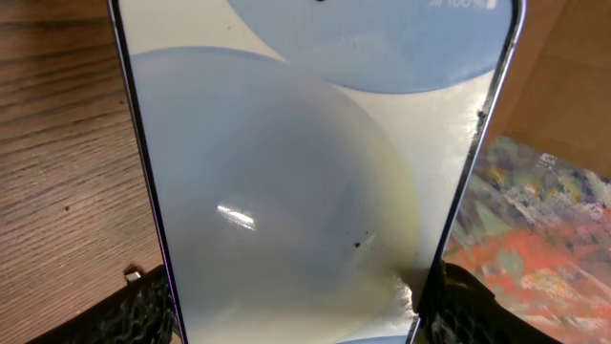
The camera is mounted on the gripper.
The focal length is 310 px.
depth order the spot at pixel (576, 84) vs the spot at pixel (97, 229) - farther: The spot at pixel (576, 84)
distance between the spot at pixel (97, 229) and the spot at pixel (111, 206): 0.016 meters
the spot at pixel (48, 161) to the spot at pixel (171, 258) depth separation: 0.061 meters
